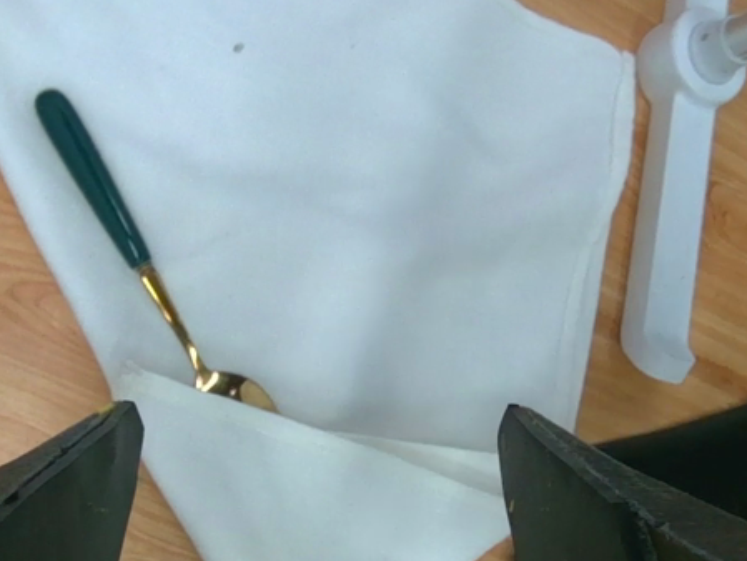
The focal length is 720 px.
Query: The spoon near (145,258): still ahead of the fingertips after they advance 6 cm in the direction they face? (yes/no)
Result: Yes.
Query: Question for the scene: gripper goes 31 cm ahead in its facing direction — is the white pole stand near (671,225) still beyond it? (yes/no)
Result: No.
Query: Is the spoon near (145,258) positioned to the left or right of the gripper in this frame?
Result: Left.
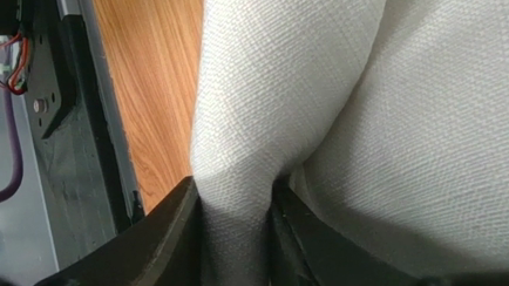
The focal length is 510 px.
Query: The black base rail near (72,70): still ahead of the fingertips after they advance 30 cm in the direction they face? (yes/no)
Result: No.
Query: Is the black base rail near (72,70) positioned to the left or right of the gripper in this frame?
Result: Left.
